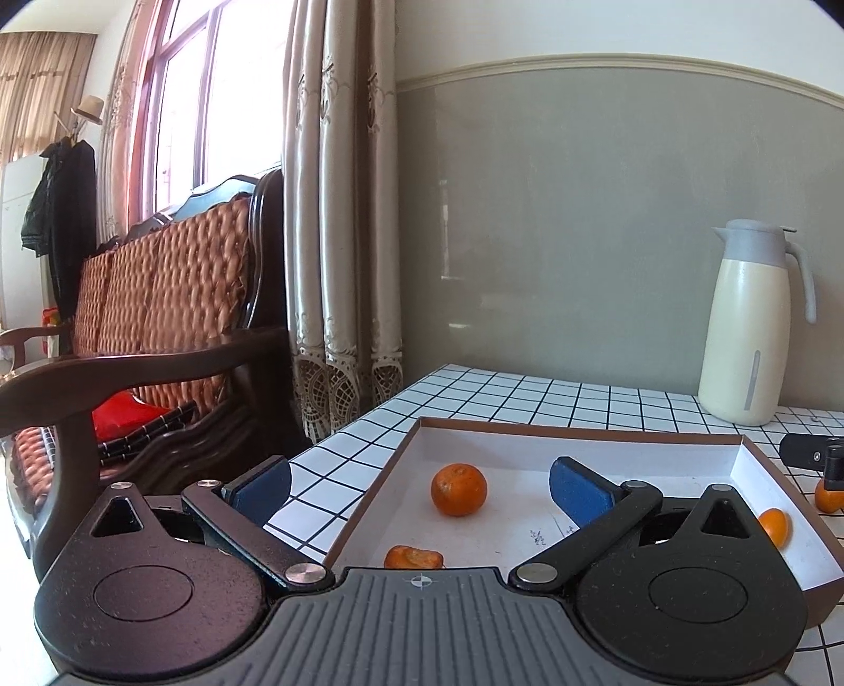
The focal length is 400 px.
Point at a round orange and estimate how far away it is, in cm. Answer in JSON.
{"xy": [458, 487], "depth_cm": 27.7}
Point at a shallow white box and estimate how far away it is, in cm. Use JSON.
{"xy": [520, 520], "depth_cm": 27.6}
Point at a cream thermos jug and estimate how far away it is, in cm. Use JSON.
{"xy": [745, 353], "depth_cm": 37.6}
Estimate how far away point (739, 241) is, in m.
0.37
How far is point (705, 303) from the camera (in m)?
0.49
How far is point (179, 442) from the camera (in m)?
0.60
